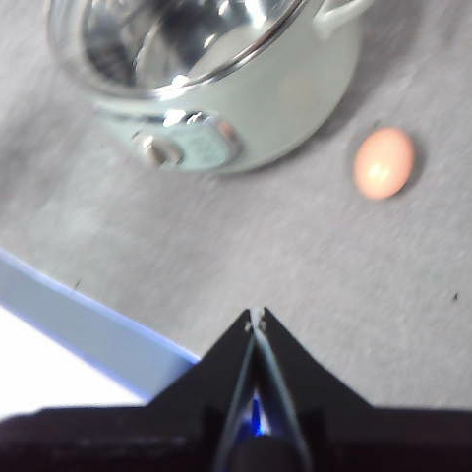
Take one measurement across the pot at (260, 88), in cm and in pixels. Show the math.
True size: about 21.5 cm
Edges: (81, 87), (347, 87)
Apparent size = 347 - 81 = 266 px
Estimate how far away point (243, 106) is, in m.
0.321
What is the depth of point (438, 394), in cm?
31.2
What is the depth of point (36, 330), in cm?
43.7
